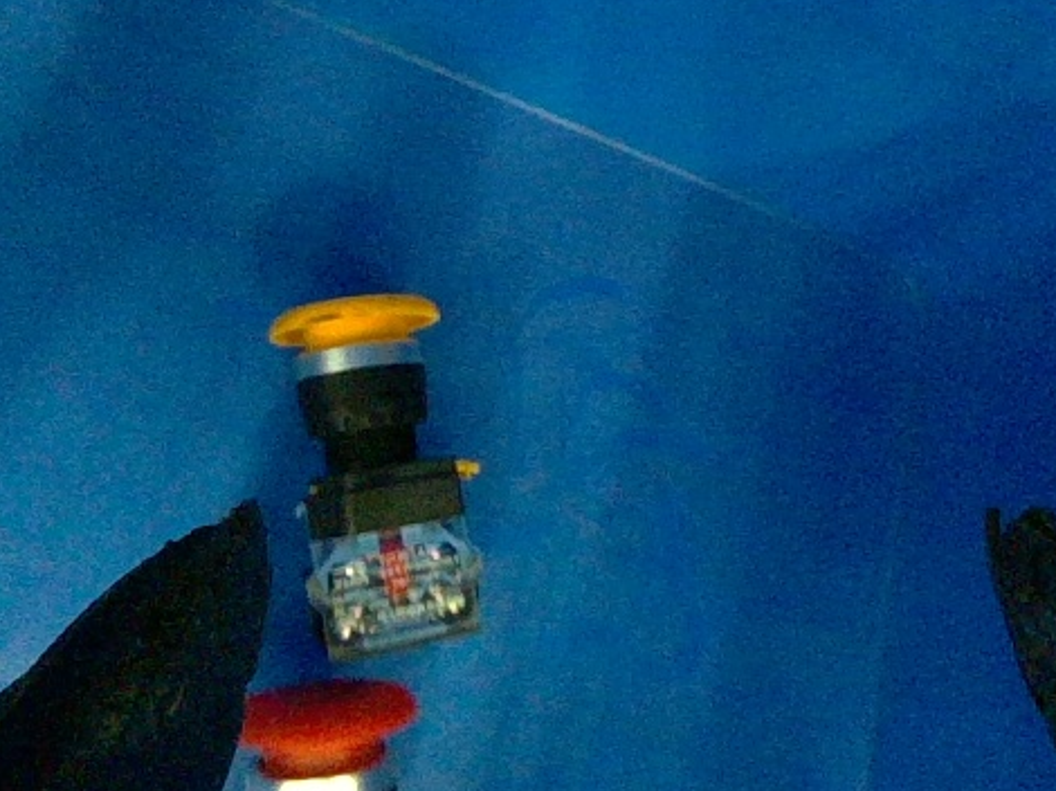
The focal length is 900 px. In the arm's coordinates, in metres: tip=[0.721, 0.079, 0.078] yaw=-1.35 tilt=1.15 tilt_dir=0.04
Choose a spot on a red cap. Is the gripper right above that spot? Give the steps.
Red cap: pixel (313, 731)
Going straight down, the gripper lands at: (386, 709)
Gap right in the image ≈ -0.013 m
Gap up in the image ≈ -0.005 m
Image right, in the arm's axes = (cos(yaw), sin(yaw)) = (cos(-1.35), sin(-1.35)) = (0.219, -0.976)
Image up, in the arm's axes = (-sin(yaw), cos(yaw)) = (0.976, 0.219)
Move = gap right × image right + gap up × image up = -0.013 × (0.219, -0.976) + (-0.005) × (0.976, 0.219) = (-0.008, 0.012) m
New position = tip + move = (0.721, 0.079) + (-0.008, 0.012) = (0.713, 0.091) m
Length of the move = √((-0.008)² + 0.012²) = 0.014 m
Lined up (within 0.02 m)? 0.014 < 0.02, so yes
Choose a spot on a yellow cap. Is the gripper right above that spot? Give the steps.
Yellow cap: pixel (367, 317)
Going straight down, the gripper lands at: (386, 709)
Gap right in the image ≈ -0.019 m
Gap up in the image ≈ 0.073 m
Image right, in the arm's axes = (cos(yaw), sin(yaw)) = (cos(-1.35), sin(-1.35)) = (0.219, -0.976)
Image up, in the arm's axes = (-sin(yaw), cos(yaw)) = (0.976, 0.219)
Move = gap right × image right + gap up × image up = -0.019 × (0.219, -0.976) + 0.073 × (0.976, 0.219) = (0.067, 0.035) m
New position = tip + move = (0.721, 0.079) + (0.067, 0.035) = (0.788, 0.114) m
Length of the move = √(0.067² + 0.035²) = 0.076 m
Lined up (within 0.02 m)? 0.076 ≥ 0.02, so no
